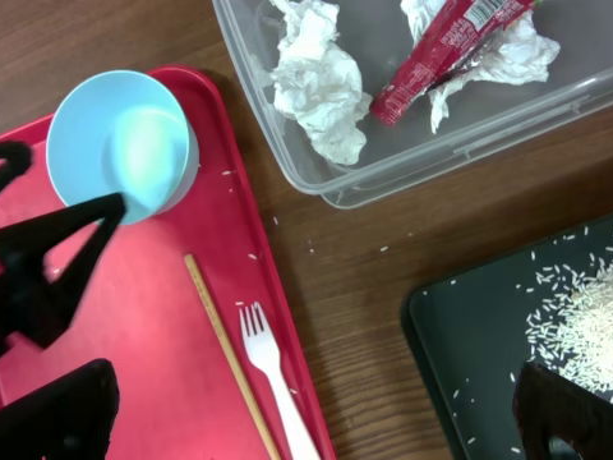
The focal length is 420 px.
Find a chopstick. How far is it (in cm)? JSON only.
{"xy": [196, 275], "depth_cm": 34.5}
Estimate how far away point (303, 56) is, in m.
0.307
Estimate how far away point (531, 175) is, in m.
0.313
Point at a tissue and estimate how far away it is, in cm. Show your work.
Position in the image: (321, 100)
Endpoints: (273, 82), (360, 82)
Apparent size = 360 - 273 = 87 px
True size ≈ 6.3 cm
Distance = focal length × true size / apparent size = 420 × 6.3 / 87 = 30.4 cm
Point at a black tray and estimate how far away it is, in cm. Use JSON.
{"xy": [465, 326], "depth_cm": 31.4}
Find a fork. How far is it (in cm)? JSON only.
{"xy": [258, 336], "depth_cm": 33.0}
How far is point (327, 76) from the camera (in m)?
0.301
